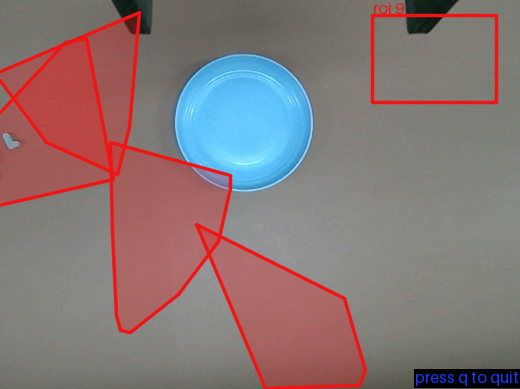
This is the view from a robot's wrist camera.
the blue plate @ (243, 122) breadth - 19.9cm
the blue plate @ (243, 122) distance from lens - 63.2cm
